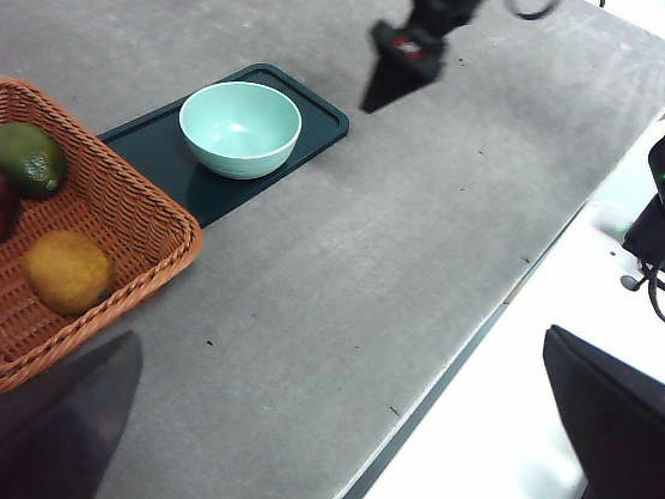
In the left-right direction, the basket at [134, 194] is displaced from the claw by 181 millimetres to the left.
The fingertips would come level with the basket after a forward move of 336 millimetres.
Seen from the wrist camera, the orange-brown fruit is offset from the fingertips by 208 millimetres to the left.
